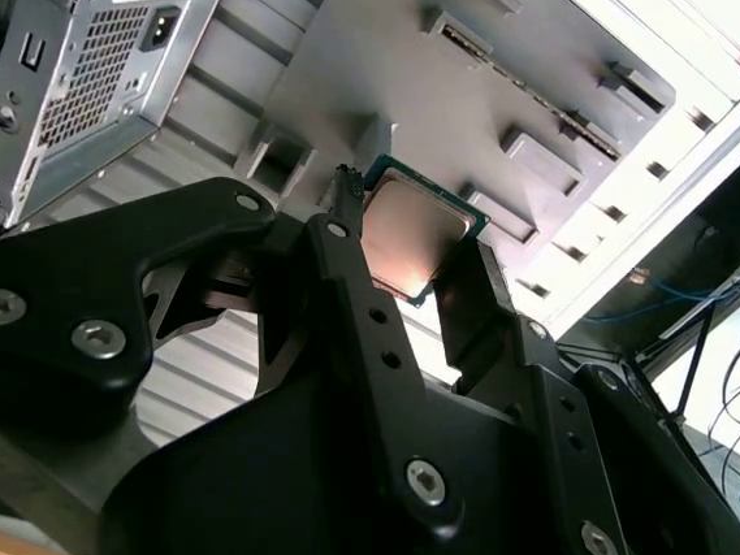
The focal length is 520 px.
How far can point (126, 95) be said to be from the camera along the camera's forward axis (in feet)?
0.958

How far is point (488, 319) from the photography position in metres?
0.128

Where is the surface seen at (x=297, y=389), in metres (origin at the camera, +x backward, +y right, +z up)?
(-0.079, -0.011, -0.017)

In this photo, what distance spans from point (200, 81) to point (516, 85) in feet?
0.663

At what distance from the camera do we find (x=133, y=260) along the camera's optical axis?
8.2 cm

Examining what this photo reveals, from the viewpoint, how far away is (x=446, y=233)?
6.01 inches

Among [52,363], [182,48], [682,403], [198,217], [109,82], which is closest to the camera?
[52,363]

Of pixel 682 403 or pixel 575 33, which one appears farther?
pixel 682 403

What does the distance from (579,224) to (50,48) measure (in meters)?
0.334

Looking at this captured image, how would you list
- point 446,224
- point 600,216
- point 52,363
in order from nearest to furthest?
point 52,363
point 446,224
point 600,216

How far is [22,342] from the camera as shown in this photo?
0.205 ft

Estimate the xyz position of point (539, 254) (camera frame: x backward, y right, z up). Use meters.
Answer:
(-0.385, 0.126, 0.018)

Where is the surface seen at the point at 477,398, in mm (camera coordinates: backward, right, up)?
(-116, 24, -27)

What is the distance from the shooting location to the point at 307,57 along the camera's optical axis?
0.314 m

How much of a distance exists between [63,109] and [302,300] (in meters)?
0.190

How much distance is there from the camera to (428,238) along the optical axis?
15.4cm

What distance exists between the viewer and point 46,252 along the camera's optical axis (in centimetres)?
7.5

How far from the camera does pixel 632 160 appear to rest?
34.9 cm

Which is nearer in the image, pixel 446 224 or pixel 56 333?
pixel 56 333

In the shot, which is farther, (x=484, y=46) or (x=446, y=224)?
(x=484, y=46)

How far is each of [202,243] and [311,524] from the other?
55 mm

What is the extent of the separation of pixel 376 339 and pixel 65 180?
0.220 meters

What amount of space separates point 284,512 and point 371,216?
9.7 cm
